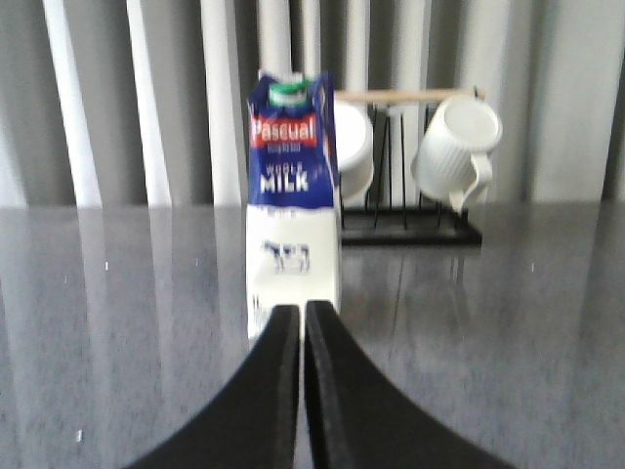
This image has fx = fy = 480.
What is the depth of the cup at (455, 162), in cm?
54.7
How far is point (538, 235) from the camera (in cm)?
62.8
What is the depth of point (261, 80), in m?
0.366
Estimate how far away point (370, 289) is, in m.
0.477
